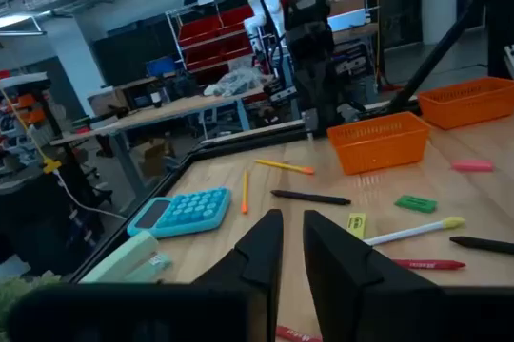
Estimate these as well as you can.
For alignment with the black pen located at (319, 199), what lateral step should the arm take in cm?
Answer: right 6.3
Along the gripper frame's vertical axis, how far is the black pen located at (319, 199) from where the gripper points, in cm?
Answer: down 13.7
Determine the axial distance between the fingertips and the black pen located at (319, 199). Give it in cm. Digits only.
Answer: 32.2
